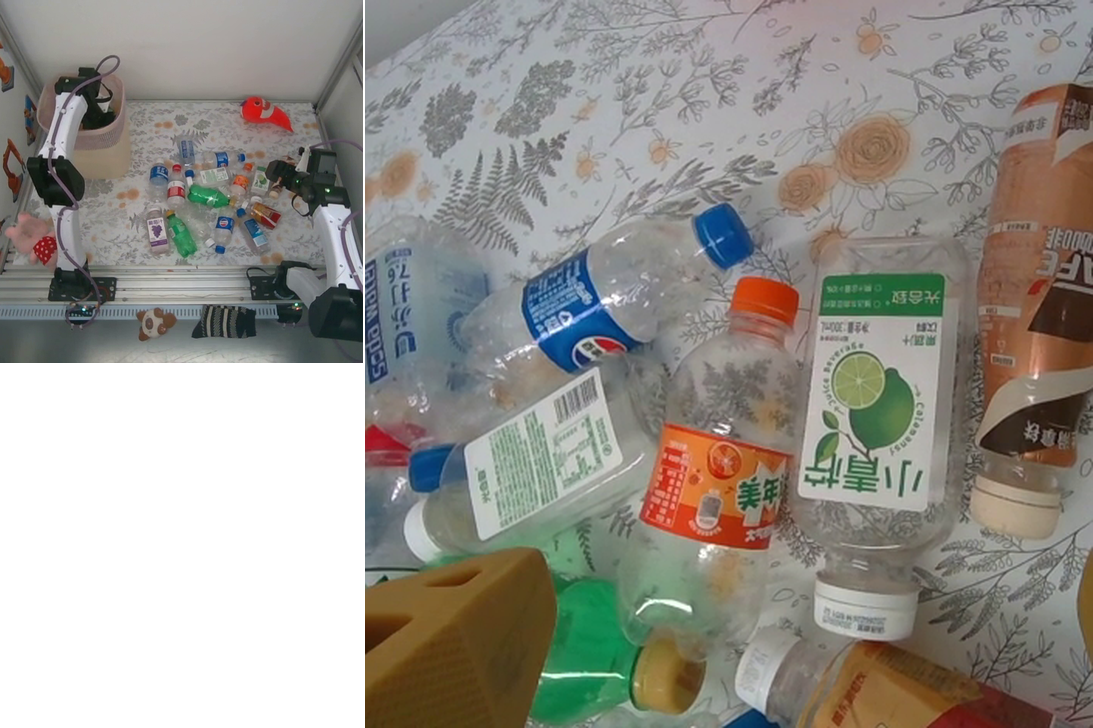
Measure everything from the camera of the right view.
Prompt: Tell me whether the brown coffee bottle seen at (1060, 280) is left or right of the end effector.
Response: right

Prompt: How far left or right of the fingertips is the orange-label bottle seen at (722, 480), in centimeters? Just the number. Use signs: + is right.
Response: -3.7

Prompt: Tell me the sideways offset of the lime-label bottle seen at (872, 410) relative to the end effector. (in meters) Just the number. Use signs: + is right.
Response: 0.023

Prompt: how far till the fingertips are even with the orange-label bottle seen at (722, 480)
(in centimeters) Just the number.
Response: 12.7

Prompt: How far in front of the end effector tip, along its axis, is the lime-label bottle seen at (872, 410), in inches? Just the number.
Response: 5.4

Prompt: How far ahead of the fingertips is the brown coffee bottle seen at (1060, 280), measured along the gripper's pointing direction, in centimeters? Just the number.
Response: 13.0

